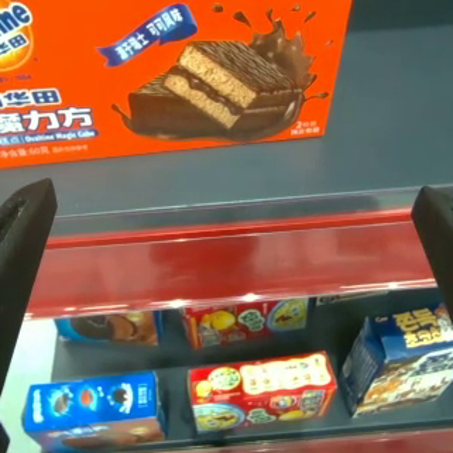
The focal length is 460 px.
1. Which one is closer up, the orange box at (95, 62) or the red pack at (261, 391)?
the orange box
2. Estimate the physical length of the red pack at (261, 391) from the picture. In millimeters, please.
143 millimeters
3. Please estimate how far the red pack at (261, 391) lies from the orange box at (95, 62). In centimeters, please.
37 centimeters
